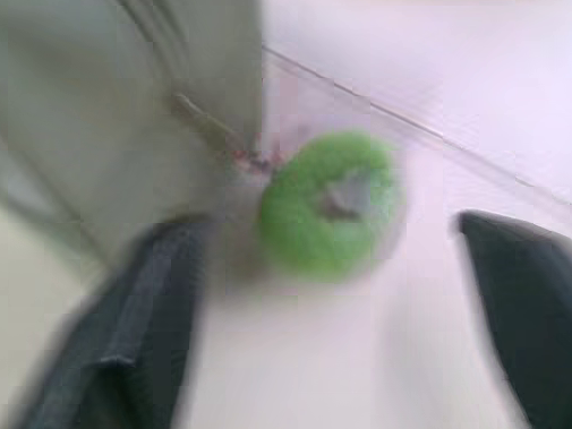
Is the surface at (x=468, y=229) nearer the camera than the surface at (x=155, y=322) is? -> No.
From the camera's point of view, which is nearer: the surface at (x=481, y=308) or the surface at (x=143, y=319)? -> The surface at (x=143, y=319).
How far from the camera would you say the surface at (x=420, y=135) is? A rough figure will do. -> 209 mm.
I want to know how far the surface at (x=153, y=410) is from the camera. A rough figure will do. -> 64 mm.
How distant is the surface at (x=155, y=322) from the surface at (x=153, y=410)? A rough figure will do. -> 12 mm.
